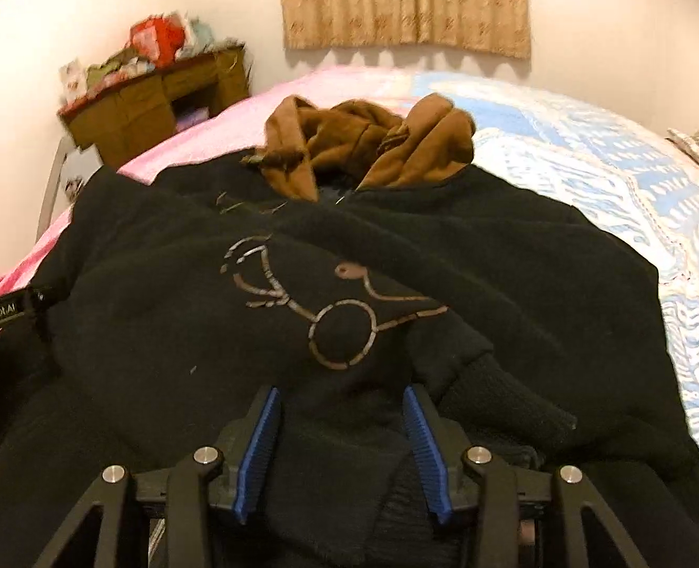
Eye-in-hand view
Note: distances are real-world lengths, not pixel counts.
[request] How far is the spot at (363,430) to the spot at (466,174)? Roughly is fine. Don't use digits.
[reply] twenty centimetres
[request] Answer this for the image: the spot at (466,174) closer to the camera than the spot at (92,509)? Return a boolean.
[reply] false
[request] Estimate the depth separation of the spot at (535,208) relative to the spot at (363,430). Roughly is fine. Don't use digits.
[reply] eight centimetres
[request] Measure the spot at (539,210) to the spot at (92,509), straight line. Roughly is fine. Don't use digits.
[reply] twenty-six centimetres
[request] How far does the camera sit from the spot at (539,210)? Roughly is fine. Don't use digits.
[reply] nineteen centimetres
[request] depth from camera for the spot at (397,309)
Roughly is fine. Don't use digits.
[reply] thirteen centimetres
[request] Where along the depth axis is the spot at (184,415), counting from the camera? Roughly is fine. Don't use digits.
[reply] eleven centimetres
